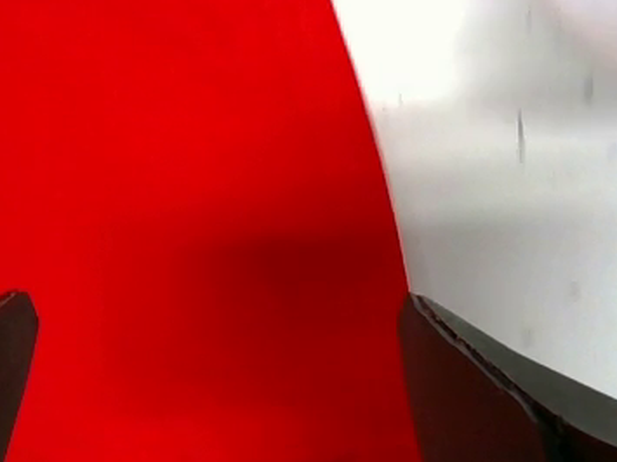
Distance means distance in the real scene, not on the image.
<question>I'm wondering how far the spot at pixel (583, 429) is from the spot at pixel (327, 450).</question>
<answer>about 19.1 cm</answer>
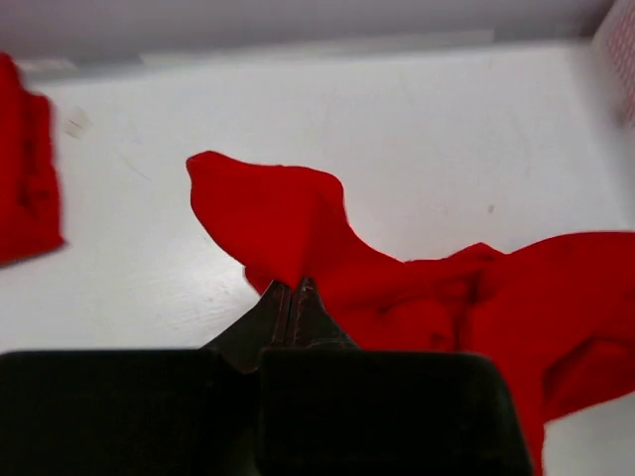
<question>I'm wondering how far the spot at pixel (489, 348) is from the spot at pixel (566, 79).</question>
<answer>about 39.6 cm</answer>
